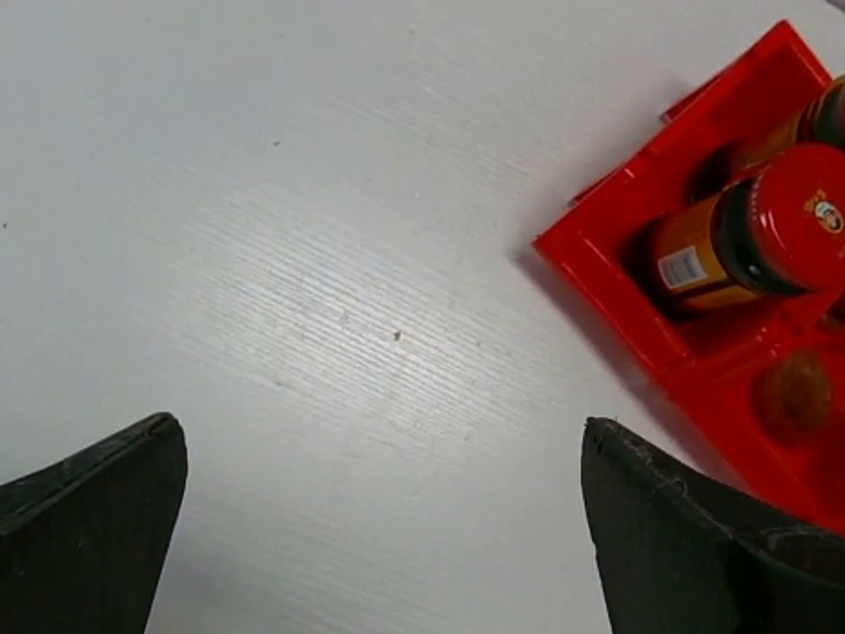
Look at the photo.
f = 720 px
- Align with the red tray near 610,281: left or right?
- right
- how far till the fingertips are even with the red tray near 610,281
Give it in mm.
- 198 millimeters
